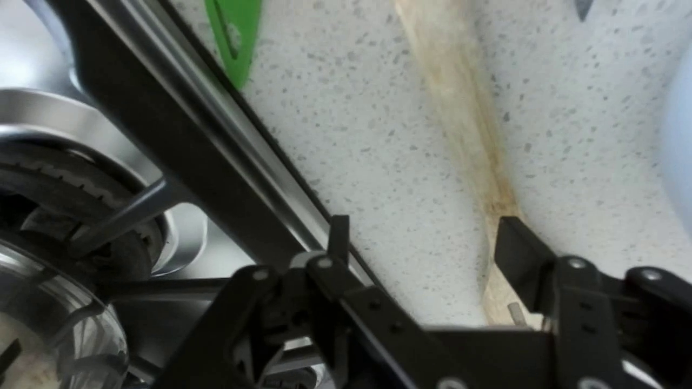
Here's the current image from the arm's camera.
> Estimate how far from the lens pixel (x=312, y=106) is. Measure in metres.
Roughly 0.169 metres.
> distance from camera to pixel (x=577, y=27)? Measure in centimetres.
The camera is 14.3 centimetres from pixel (x=577, y=27).
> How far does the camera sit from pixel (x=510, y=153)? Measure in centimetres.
Roughly 18.0 centimetres.
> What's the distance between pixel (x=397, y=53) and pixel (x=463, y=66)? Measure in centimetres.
2.7 centimetres
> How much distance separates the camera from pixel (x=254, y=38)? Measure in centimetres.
Looks like 15.0 centimetres.
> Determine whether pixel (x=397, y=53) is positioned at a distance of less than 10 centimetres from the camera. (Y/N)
N
